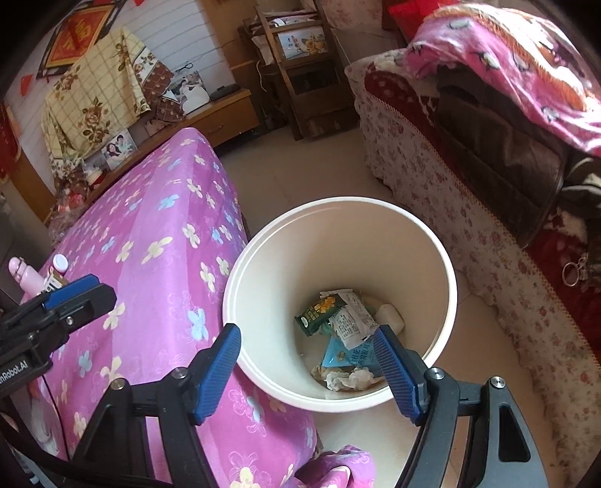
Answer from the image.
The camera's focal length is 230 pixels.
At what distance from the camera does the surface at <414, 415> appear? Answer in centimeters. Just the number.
6
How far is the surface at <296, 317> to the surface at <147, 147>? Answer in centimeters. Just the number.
138
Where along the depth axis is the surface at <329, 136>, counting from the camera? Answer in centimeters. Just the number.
120
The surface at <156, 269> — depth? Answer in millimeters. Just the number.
202
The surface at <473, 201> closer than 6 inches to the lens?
No.
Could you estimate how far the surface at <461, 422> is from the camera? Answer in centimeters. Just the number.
34
